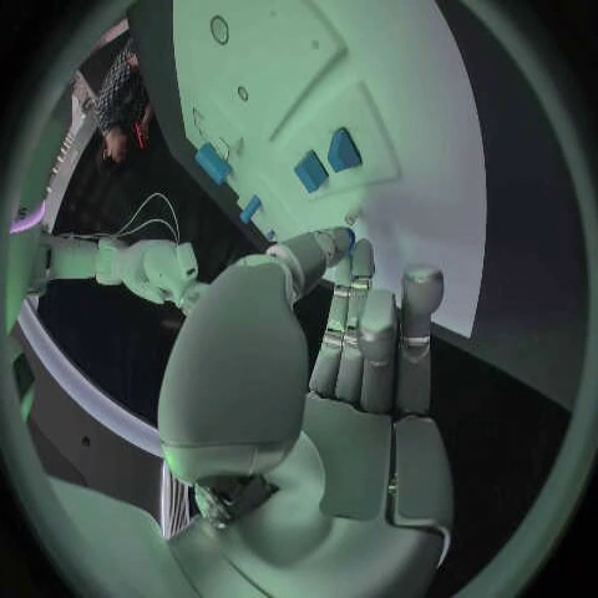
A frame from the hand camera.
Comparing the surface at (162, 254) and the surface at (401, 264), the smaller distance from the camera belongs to the surface at (401, 264).
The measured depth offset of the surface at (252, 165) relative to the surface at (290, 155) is 2.3 in.
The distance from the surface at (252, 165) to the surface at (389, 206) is 6.9 in.
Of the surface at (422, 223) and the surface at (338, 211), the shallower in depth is the surface at (422, 223).
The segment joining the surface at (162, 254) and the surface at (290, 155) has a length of 11.9 in.
